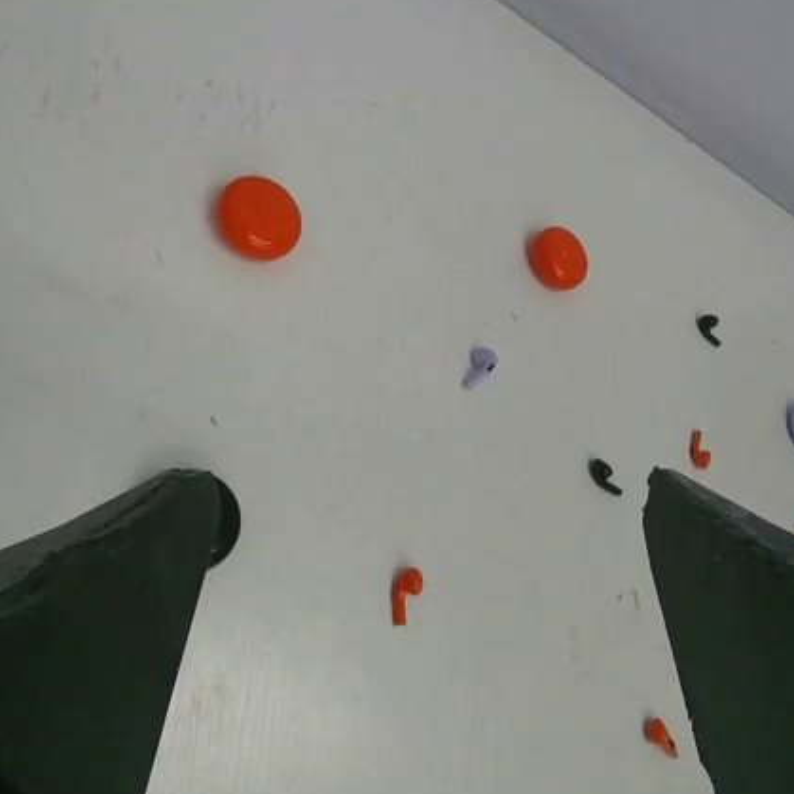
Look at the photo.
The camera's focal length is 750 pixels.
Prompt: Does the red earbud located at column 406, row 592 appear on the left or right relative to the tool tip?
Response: It's left for the red earbud located at column 406, row 592.

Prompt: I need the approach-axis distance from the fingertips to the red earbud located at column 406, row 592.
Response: 9.7 centimeters in the pointing direction.

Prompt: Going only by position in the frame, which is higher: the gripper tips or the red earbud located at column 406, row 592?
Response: In the frame, the gripper tips appear higher than the red earbud located at column 406, row 592.

